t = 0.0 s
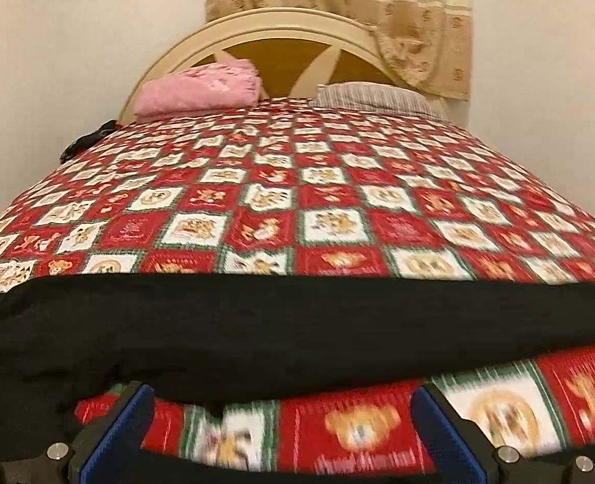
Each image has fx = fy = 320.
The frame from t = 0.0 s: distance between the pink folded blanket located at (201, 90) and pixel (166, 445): 4.6 ft
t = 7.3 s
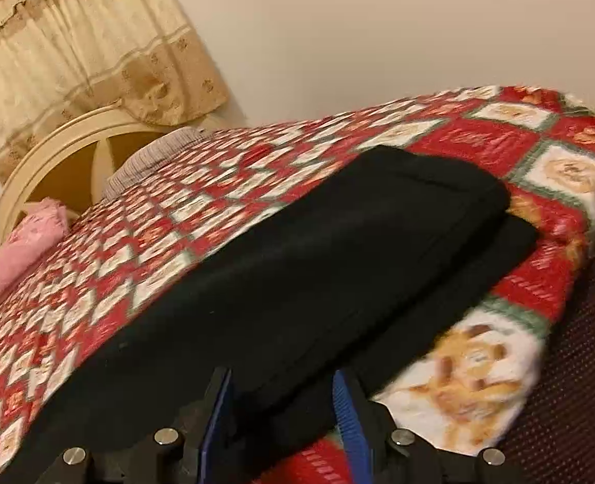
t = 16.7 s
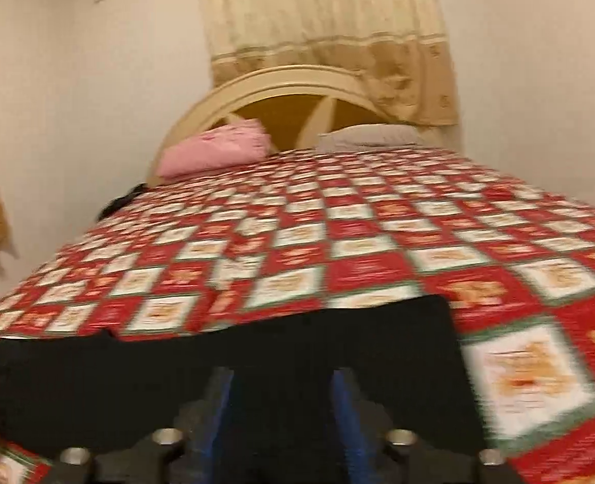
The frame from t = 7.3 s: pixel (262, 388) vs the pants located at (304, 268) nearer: pixel (262, 388)
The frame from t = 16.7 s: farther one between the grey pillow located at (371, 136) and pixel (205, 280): the grey pillow located at (371, 136)
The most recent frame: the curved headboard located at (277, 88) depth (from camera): 5.7 ft
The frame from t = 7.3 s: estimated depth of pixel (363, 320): 0.4 ft
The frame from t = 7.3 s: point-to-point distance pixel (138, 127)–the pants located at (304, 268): 6.0 ft
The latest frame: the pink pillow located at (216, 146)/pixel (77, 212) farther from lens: pixel (77, 212)
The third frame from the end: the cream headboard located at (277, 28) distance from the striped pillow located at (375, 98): 2.2 ft
